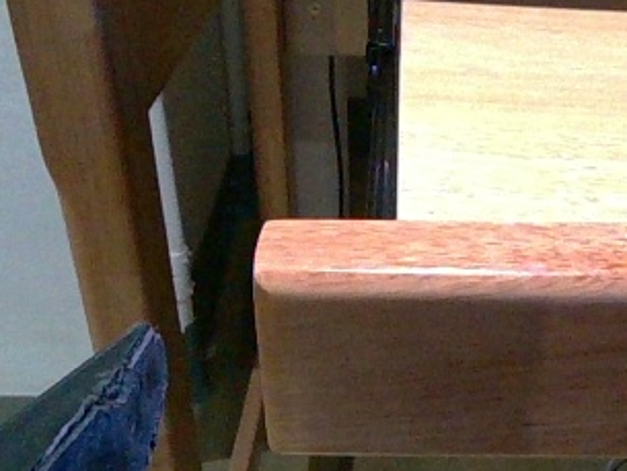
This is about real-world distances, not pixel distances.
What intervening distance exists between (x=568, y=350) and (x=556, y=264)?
0.057 ft

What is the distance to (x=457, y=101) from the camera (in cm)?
23.9

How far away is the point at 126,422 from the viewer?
9.4cm

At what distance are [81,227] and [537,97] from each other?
24.3 centimetres

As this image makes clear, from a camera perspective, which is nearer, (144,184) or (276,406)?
(276,406)

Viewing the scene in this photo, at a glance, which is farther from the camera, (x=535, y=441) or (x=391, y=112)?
(x=391, y=112)

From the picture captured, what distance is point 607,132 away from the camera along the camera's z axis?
0.222 m

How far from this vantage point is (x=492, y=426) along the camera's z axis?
159 millimetres

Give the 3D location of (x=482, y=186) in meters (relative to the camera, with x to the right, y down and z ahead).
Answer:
(0.042, -0.012, 0.199)

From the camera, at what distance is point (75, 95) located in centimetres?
36.5

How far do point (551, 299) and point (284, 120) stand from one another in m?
0.803

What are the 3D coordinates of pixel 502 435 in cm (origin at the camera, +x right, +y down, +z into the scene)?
(3.7, 3.9, 16.0)

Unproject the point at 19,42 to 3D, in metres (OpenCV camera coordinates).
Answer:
(-0.121, -0.081, 0.352)

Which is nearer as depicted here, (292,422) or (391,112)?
(292,422)

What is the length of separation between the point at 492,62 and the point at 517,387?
141 mm

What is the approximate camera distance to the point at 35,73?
360 mm

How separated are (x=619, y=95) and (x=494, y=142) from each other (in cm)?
5.5

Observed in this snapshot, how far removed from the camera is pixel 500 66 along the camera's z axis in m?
0.260

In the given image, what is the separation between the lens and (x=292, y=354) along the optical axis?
0.491 feet

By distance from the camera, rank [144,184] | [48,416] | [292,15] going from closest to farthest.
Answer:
[48,416] → [144,184] → [292,15]

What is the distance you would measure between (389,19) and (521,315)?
0.197 meters

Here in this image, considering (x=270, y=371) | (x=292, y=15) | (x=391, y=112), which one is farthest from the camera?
(x=292, y=15)

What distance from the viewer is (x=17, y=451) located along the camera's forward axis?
80 mm
